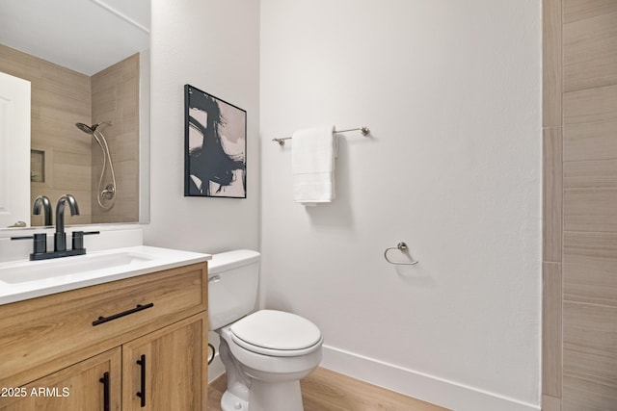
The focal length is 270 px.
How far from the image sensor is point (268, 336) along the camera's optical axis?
3.98ft

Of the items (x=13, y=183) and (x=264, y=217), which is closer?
(x=13, y=183)

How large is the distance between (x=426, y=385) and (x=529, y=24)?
1815 millimetres

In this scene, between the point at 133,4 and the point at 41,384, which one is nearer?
the point at 41,384

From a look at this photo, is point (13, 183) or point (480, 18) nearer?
point (13, 183)

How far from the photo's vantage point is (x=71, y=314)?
0.68 m

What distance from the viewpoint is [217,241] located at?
161 centimetres

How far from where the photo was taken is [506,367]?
129cm

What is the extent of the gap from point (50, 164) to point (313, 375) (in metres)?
1.67

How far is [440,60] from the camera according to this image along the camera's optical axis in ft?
4.64

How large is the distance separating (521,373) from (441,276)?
0.52 metres

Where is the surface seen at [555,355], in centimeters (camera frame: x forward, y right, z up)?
(119, 107, -65)

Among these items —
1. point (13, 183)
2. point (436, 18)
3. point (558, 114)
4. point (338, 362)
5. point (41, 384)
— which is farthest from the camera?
point (338, 362)

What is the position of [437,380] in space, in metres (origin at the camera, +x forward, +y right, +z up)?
(1.43, 0.67, -0.91)

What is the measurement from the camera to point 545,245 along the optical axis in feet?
3.95

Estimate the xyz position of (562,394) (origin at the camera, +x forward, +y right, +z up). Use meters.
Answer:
(1.18, 1.09, -0.81)

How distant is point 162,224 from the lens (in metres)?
1.32

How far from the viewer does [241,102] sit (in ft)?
5.83

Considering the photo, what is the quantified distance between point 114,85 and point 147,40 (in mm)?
278

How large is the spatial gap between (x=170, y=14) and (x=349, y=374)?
2189mm

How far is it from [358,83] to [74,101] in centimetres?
136

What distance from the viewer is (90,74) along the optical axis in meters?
1.11

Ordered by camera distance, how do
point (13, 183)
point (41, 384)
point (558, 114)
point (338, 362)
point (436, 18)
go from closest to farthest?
1. point (41, 384)
2. point (13, 183)
3. point (558, 114)
4. point (436, 18)
5. point (338, 362)
